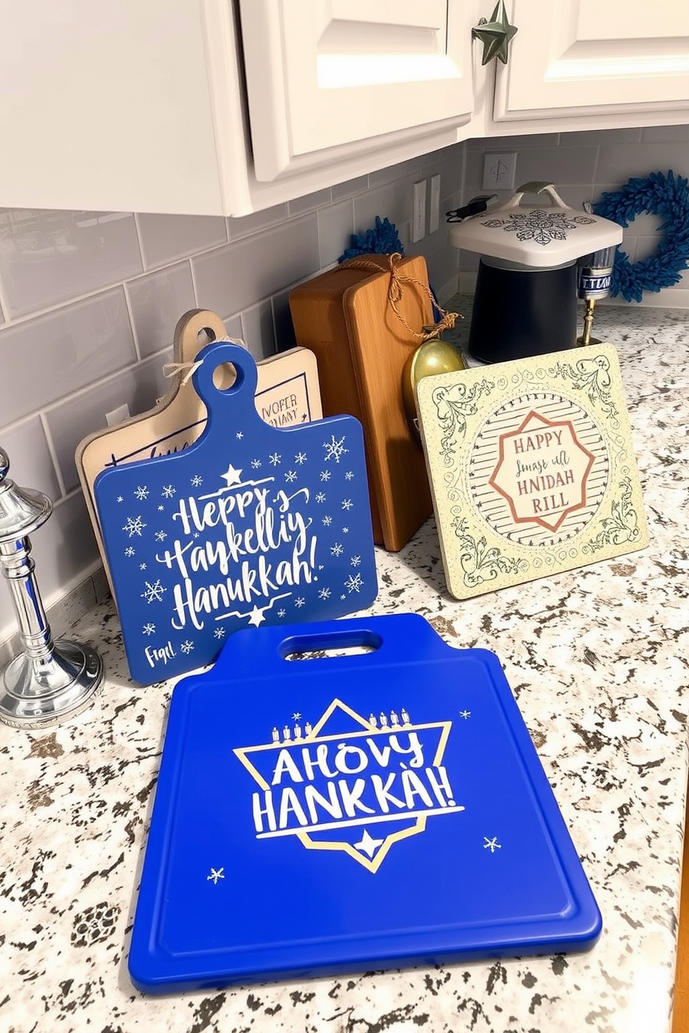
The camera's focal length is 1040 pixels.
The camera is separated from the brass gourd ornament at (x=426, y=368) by 100.3 centimeters.
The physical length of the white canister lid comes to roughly 19.9 centimeters.
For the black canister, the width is 12.5 centimeters.
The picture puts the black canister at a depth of 123.7 centimeters.
